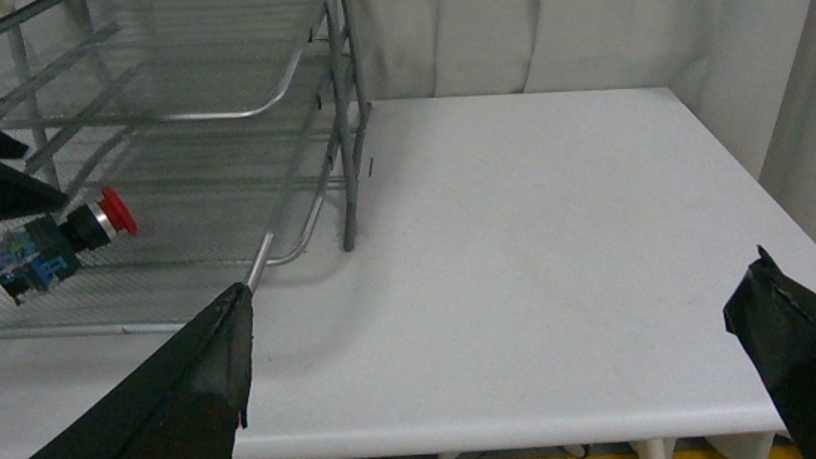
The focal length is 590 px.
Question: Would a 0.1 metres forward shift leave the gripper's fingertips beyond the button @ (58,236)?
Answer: No

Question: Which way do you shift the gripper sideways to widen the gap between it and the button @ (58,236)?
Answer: Right

